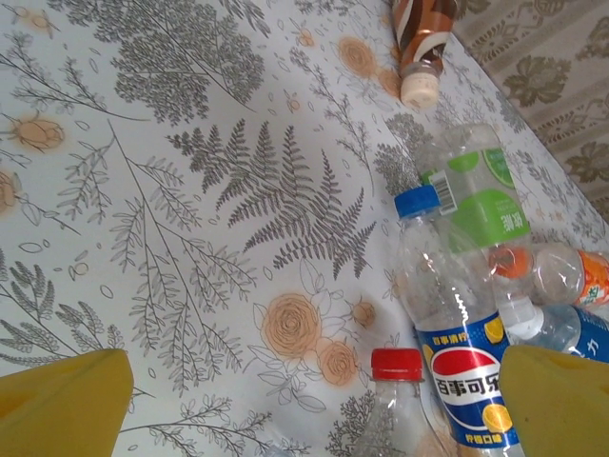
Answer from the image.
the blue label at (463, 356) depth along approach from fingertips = 10.5 centimetres
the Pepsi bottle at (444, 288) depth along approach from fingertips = 13.3 centimetres
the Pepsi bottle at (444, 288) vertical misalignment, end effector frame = down: 6.9 centimetres
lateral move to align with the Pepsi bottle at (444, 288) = right: 8.8 centimetres
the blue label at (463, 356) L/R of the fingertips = right
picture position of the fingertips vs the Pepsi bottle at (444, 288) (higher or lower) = lower
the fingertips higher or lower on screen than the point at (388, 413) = higher
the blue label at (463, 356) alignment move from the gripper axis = right: 9.6 centimetres, down: 10.2 centimetres
